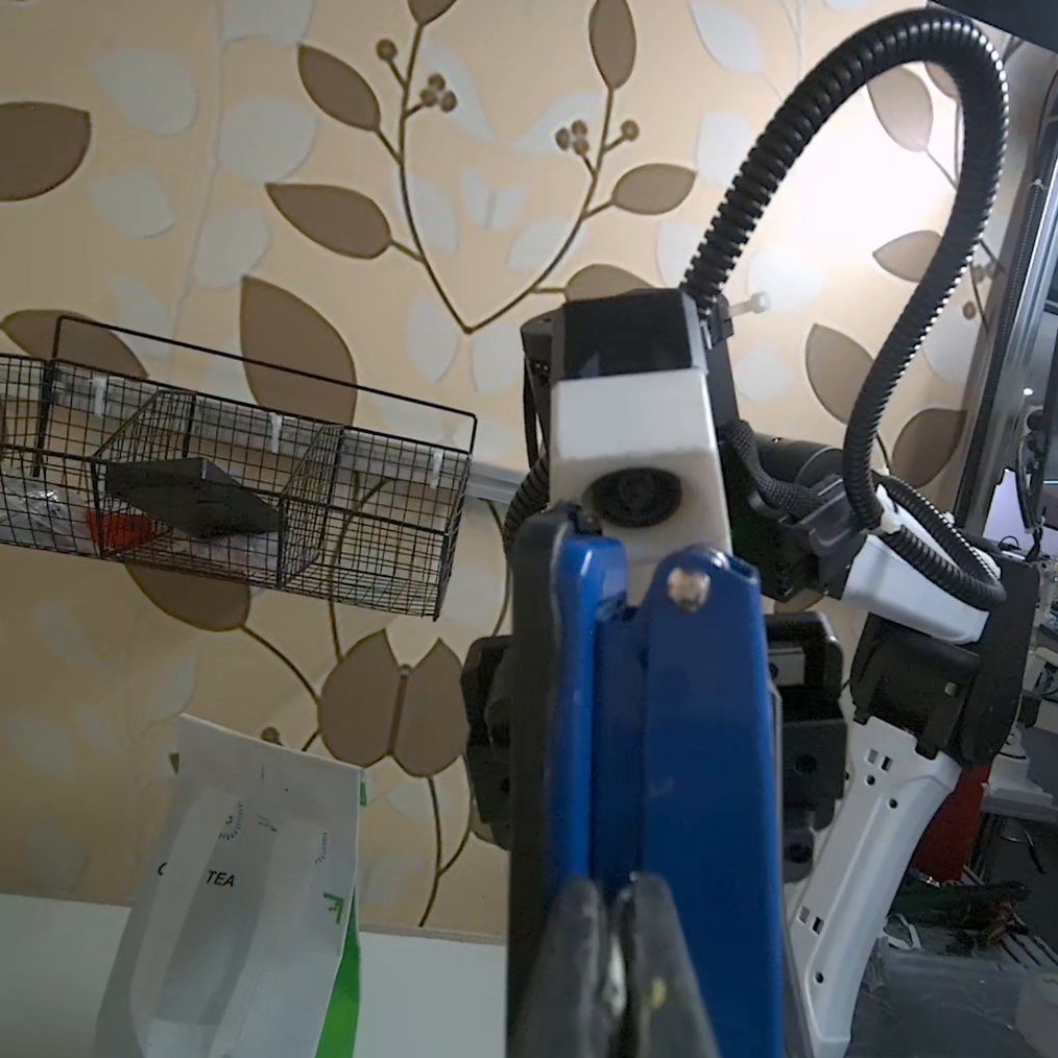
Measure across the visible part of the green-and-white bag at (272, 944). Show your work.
Actual span: about 12.7 cm
Endpoints: (123, 929), (357, 954)
Apparent span = sqrt((357 - 123)^2 + (954 - 929)^2) = 235 px
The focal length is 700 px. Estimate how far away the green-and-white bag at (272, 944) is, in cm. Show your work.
Depth = focal length * actual span / apparent span = 700 * 12.7 / 235 = 37.8 cm
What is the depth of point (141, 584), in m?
0.653
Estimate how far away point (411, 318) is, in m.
0.654
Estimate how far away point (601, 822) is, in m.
0.099
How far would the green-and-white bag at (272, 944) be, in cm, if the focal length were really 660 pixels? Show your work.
Depth = focal length * actual span / apparent span = 660 * 12.7 / 235 = 35.7 cm
